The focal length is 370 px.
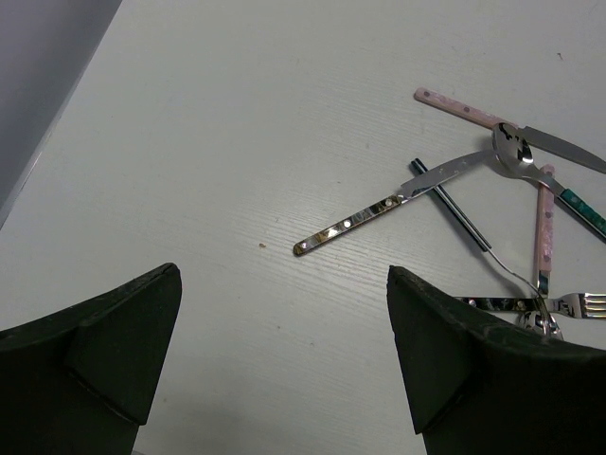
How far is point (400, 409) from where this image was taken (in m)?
0.333

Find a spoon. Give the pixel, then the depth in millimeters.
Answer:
(510, 152), 377 millimeters

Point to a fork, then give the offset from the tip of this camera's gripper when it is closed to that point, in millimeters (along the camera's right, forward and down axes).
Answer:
(569, 304), offset (271, 207, 55)

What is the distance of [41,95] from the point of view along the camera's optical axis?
39.9 cm

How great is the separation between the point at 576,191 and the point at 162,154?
0.438m

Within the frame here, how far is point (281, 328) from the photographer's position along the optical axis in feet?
1.142

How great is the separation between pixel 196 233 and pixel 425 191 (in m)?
0.237

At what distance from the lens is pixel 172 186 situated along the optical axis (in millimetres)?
380

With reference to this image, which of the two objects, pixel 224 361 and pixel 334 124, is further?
pixel 334 124

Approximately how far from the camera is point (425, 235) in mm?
373

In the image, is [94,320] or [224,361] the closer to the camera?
[94,320]

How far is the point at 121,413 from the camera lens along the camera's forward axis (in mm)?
100

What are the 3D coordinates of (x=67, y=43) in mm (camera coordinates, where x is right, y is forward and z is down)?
(-255, 410, -210)

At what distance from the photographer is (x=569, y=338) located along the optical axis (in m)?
0.351

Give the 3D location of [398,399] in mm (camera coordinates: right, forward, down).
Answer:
(93, 335, 152)

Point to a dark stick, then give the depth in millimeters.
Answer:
[450, 204], 374 millimeters

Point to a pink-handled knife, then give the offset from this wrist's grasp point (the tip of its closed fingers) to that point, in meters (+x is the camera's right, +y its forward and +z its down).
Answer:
(473, 112), offset (0.202, 0.257, -0.148)

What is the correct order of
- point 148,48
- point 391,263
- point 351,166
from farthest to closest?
point 148,48 > point 351,166 > point 391,263

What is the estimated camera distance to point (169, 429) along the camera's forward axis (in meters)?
0.325

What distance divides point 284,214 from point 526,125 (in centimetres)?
28.7

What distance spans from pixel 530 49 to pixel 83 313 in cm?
52.6

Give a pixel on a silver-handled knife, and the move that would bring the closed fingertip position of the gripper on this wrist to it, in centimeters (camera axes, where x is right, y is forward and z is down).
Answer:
(379, 210), offset (8.8, 22.1, -3.7)
